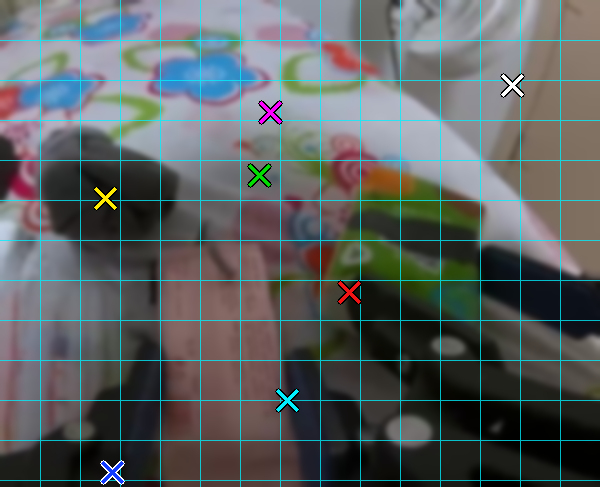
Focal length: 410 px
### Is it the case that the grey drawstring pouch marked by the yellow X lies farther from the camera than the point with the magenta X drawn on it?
Nope.

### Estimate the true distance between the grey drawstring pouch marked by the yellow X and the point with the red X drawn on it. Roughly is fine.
About 4 inches.

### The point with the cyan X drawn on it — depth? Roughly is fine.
About 5 inches.

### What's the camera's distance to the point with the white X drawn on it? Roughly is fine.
About 41 inches.

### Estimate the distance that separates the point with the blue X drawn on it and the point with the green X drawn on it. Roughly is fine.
About 6 inches.

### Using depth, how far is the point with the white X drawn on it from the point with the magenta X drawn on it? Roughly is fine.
About 44 inches.

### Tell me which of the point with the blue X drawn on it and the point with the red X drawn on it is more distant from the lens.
The point with the red X drawn on it.

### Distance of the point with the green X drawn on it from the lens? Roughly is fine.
About 8 inches.

